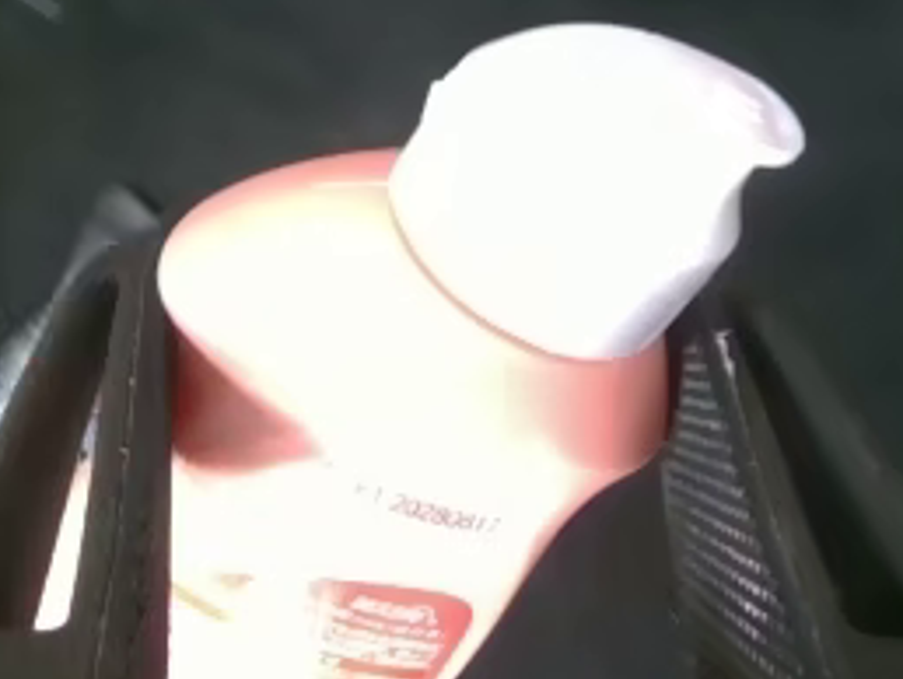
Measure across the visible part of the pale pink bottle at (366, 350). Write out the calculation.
True span ≈ 5.1 cm
Endpoints: (201, 206), (562, 521)
Span in pixels = sqrt((562 - 201)^2 + (521 - 206)^2) = 479 px
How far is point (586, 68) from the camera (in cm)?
10.2
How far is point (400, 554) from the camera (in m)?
0.122
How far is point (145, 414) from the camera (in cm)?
10.8
